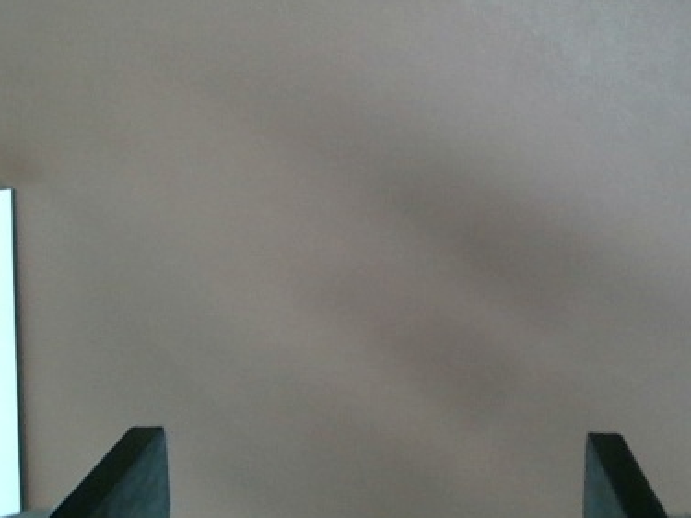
[request] Which has the larger depth value, pixel [494, 426] or pixel [577, 78]?
a) pixel [494, 426] b) pixel [577, 78]
[reply] a
[request] Which has the larger depth value, pixel [494, 17] or pixel [433, 445]?
a) pixel [433, 445] b) pixel [494, 17]
[reply] a
[request] Pixel [612, 400] — depth?
a) 95.8 centimeters b) 47.6 centimeters
[reply] b
[request] How far do you reckon pixel [494, 426] is from pixel [433, 445]?
a) 7.3 centimeters b) 11.5 centimeters c) 4.7 centimeters d) 18.1 centimeters
[reply] c
